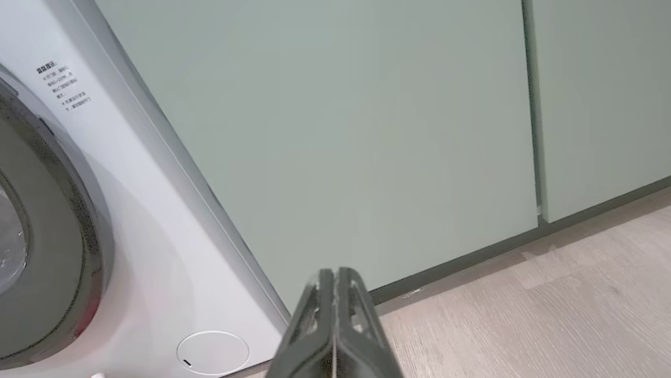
flat pale-green cabinet position in the image ... (365, 86)
farther from viewpoint the point at (190, 140) vs the point at (42, 366) ... the point at (42, 366)
the point at (116, 310) distance to camera ... 57 cm
